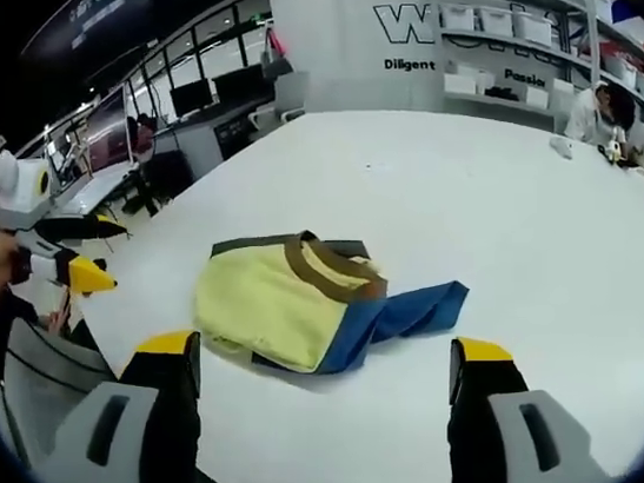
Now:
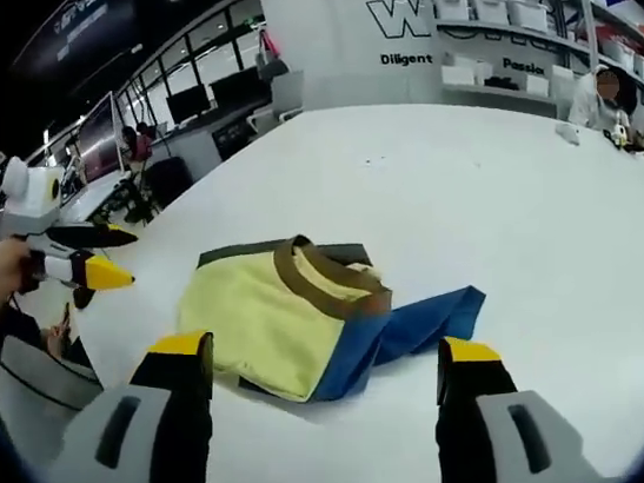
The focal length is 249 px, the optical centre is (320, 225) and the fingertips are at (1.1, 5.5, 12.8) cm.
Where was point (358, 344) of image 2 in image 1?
[358, 325]
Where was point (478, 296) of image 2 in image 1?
[462, 290]
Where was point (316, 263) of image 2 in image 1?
[321, 255]
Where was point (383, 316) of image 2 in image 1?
[379, 302]
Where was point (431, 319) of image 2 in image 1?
[421, 307]
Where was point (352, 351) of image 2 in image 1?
[353, 331]
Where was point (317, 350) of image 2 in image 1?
[323, 329]
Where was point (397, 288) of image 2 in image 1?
[391, 280]
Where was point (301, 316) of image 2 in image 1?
[310, 300]
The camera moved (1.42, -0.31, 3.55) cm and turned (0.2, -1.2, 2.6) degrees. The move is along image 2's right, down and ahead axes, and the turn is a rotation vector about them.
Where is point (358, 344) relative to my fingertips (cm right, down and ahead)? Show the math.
Same point in image 1: (358, 325)
Lens distortion: too large to triangulate
Depth ≈ 17.2 cm
Right of the camera ≈ 2.9 cm
Down from the camera ≈ 9.0 cm
Offset = (right, down, depth) - fingertips = (2.9, 9.0, 17.2) - (1.1, 5.5, 12.8) = (1.8, 3.5, 4.4) cm
Would the fingertips close on that exact spot? no
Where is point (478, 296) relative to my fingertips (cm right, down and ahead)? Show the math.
Same point in image 1: (462, 290)
Lens distortion: too large to triangulate
Depth ≈ 19.8 cm
Right of the camera ≈ 15.2 cm
Down from the camera ≈ 6.8 cm
Offset = (right, down, depth) - fingertips = (15.2, 6.8, 19.8) - (1.1, 5.5, 12.8) = (14.1, 1.3, 7.0) cm
Would the fingertips close on that exact spot? no
